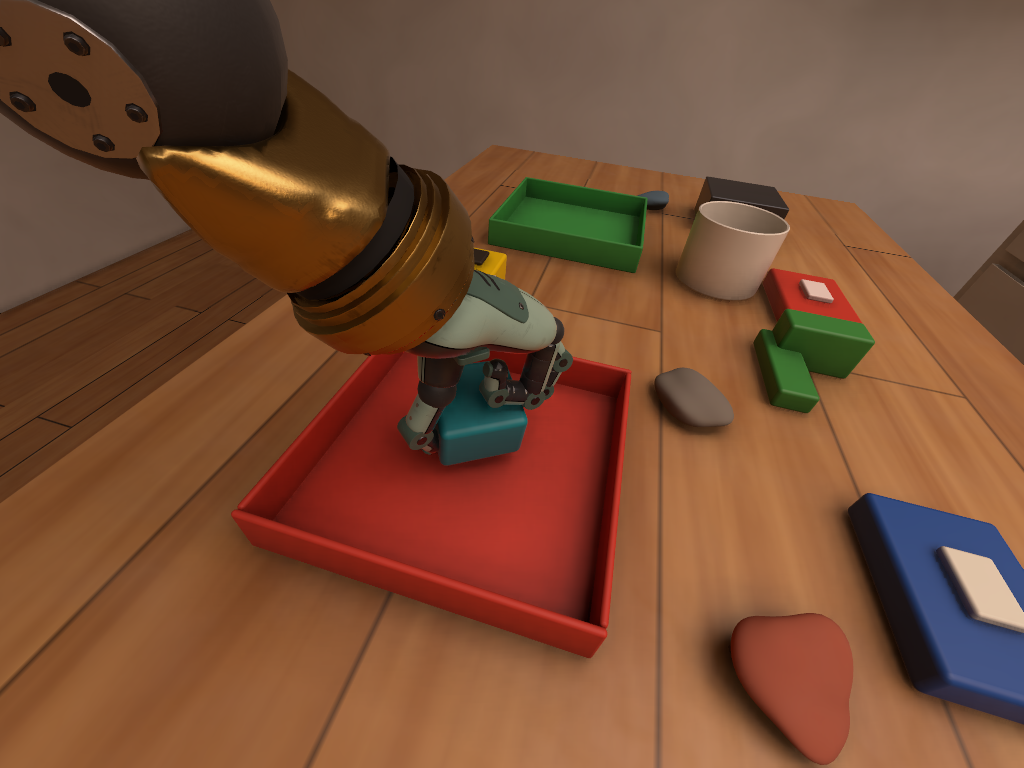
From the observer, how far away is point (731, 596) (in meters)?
0.218

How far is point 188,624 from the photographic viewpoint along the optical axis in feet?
0.619

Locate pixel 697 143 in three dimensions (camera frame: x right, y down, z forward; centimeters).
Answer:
(77.7, -100.7, 174.0)

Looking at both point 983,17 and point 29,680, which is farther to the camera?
point 983,17

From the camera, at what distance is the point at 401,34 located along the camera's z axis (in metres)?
1.772

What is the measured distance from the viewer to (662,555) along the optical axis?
231 millimetres

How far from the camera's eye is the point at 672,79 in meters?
1.629

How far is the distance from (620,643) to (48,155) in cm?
261.2

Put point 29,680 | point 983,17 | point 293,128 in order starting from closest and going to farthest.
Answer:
point 293,128 < point 29,680 < point 983,17

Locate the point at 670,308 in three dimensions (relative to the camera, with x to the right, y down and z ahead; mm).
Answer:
(164, -78, 430)

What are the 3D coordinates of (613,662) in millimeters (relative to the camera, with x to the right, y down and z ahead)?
(47, 128, 191)

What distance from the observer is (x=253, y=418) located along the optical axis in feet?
0.916

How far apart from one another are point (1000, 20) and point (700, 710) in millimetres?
2272

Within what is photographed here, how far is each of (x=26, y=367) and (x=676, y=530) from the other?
7.021 ft

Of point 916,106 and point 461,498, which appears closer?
point 461,498

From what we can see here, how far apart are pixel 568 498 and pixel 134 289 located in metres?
2.366

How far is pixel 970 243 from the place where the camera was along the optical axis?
1.709 m

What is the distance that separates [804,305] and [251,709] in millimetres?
510

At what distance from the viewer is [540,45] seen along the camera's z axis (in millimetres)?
1671

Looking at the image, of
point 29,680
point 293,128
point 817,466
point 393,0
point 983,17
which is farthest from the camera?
point 393,0

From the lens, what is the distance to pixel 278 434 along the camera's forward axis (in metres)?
0.271

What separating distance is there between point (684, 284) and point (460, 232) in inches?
16.02
